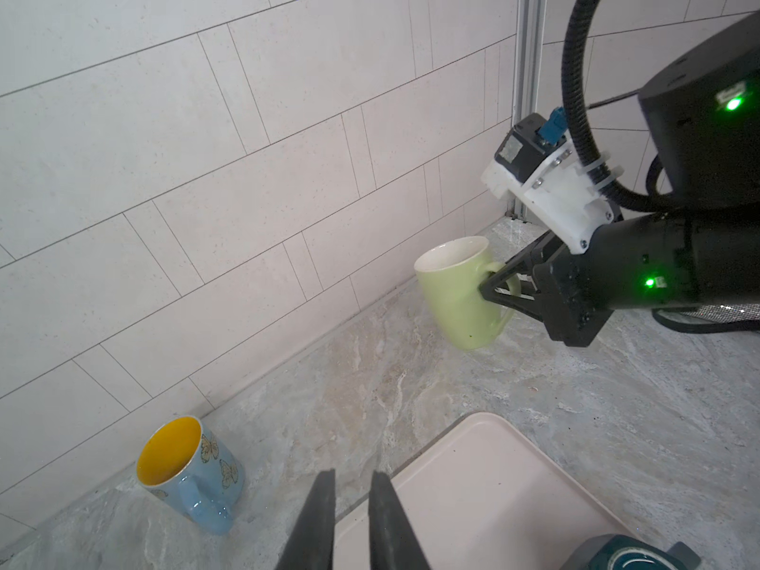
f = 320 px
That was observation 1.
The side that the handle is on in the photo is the left.
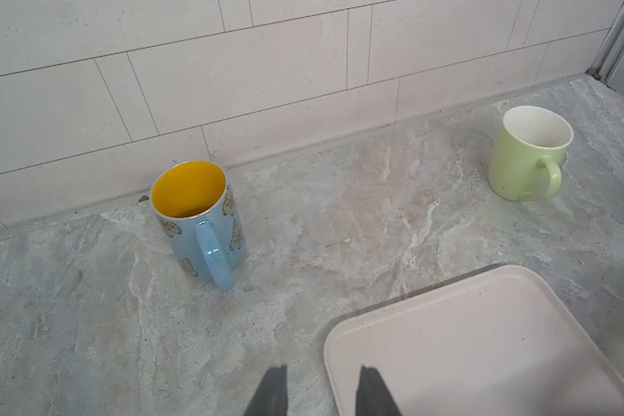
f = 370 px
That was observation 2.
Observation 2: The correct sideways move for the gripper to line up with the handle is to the left.
